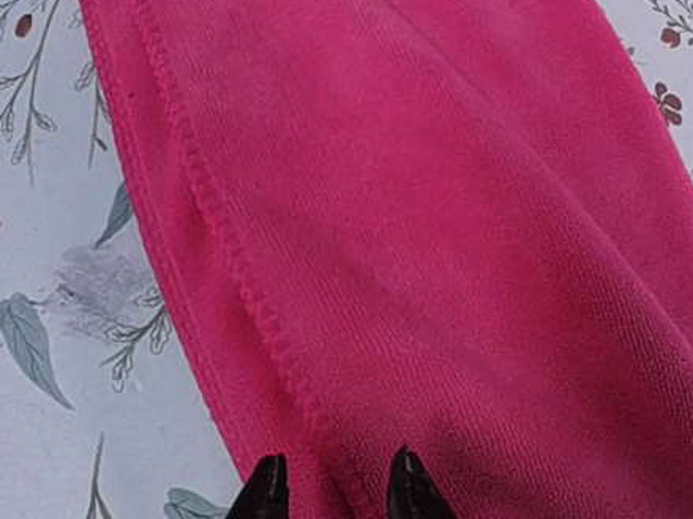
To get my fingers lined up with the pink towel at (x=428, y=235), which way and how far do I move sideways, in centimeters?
2.2 cm right
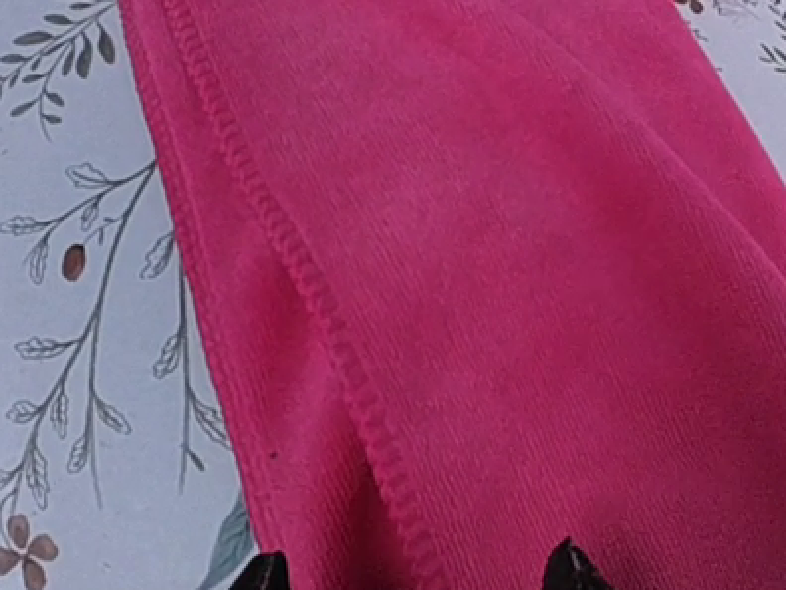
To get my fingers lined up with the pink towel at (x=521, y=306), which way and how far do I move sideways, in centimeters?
2.1 cm right
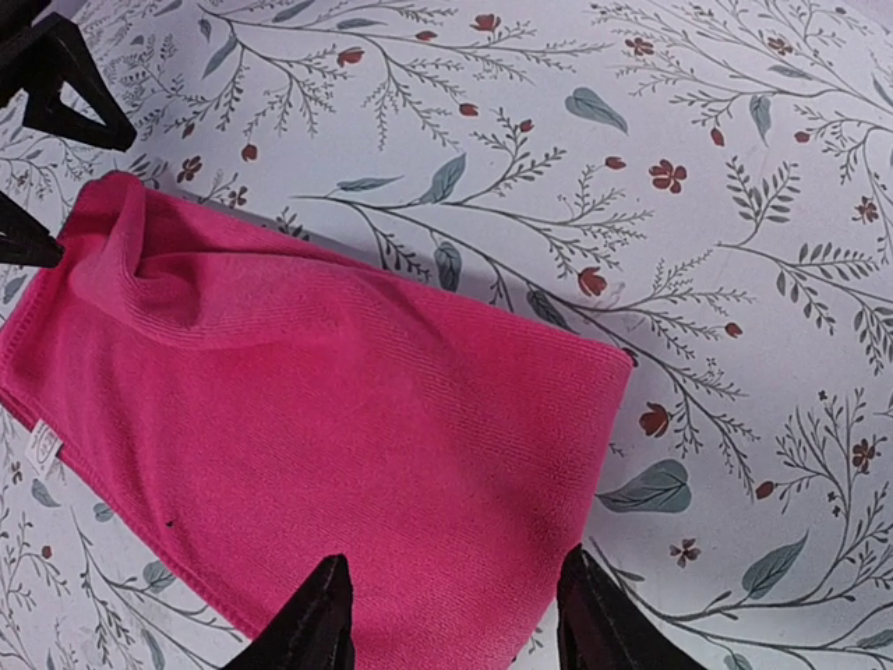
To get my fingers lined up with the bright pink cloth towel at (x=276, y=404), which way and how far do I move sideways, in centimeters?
6.3 cm left
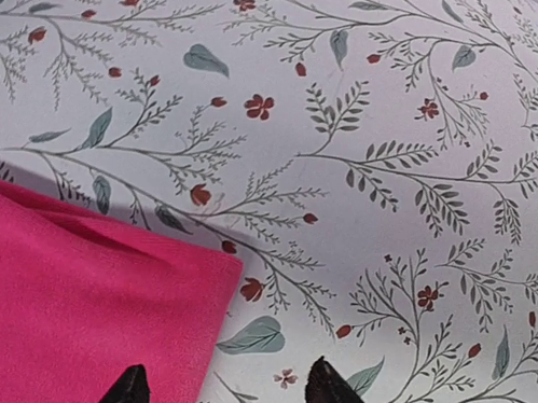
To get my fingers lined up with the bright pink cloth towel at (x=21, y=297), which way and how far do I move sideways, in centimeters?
11.0 cm left
